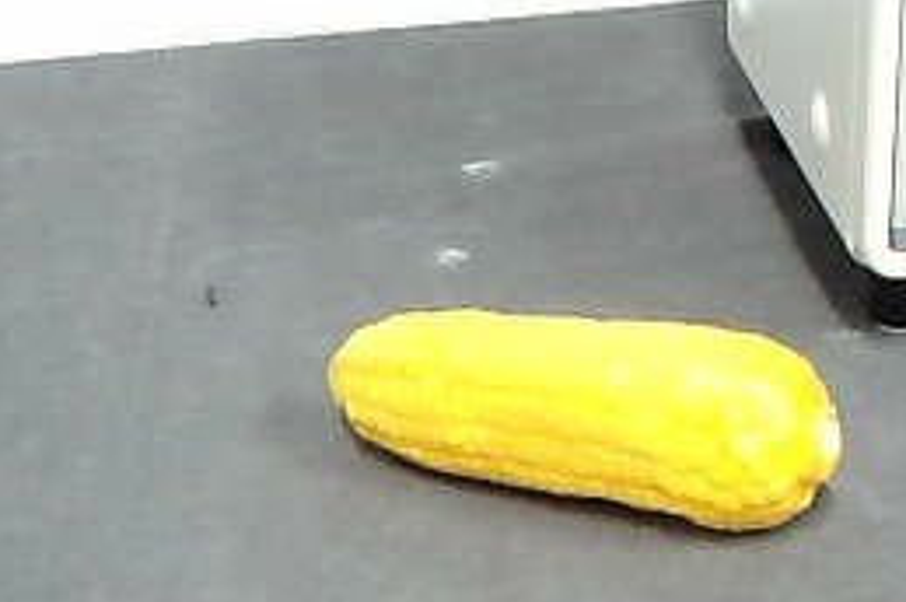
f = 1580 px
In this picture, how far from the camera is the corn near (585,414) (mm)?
364 millimeters.
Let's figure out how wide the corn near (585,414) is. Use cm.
4.2 centimeters.
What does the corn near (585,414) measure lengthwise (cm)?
13.2 centimeters.
